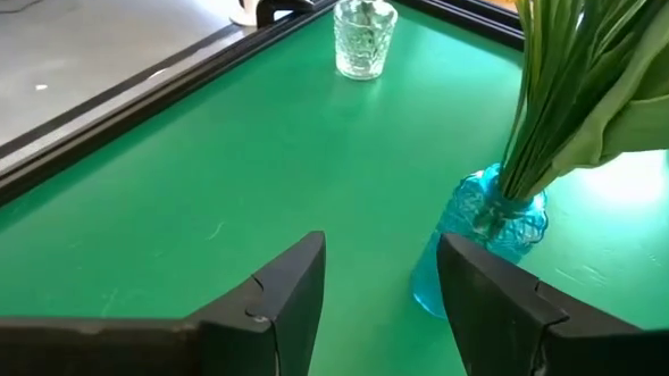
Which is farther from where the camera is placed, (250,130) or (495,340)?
(250,130)

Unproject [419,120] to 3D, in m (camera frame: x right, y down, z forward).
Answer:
(0.102, -0.080, 0.439)

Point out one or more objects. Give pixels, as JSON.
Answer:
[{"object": "blue vase", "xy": [481, 239]}]

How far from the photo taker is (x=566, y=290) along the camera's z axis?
0.313 m

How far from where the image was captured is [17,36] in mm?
2023

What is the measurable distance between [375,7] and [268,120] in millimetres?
179

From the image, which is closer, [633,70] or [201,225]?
[633,70]

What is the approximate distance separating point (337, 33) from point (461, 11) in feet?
0.863

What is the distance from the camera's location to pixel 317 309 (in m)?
0.097

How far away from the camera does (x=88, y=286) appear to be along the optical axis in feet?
0.955

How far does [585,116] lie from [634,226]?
0.303m

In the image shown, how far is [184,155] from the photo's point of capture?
15.04 inches

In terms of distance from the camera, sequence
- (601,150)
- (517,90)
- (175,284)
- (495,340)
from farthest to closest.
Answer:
(517,90) > (175,284) > (601,150) > (495,340)

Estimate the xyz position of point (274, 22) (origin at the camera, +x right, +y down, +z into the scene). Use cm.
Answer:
(-8.8, -24.2, 53.4)

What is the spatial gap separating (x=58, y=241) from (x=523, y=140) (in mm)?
359

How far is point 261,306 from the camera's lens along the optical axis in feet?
0.211

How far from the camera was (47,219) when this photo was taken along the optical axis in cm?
32.5

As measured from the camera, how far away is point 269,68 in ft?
1.586
